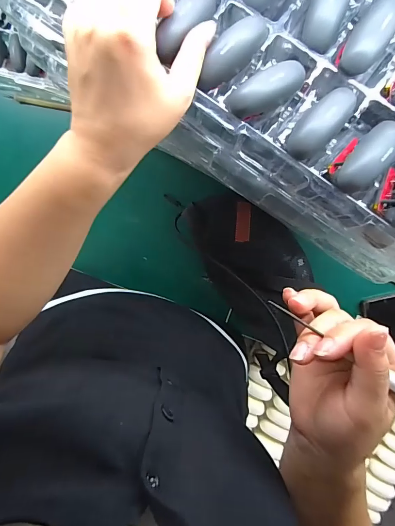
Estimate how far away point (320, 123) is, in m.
0.238
